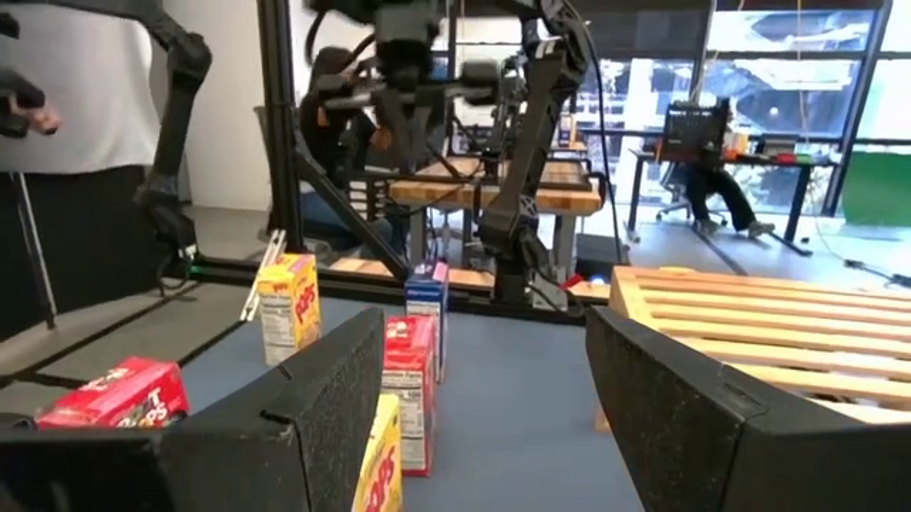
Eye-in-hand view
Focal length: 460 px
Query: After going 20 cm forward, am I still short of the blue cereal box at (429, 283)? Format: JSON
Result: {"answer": true}
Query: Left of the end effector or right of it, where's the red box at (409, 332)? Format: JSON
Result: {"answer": "left"}
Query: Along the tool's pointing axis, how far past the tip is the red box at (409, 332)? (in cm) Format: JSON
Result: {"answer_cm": 24.3}
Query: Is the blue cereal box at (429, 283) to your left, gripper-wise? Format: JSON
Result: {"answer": true}
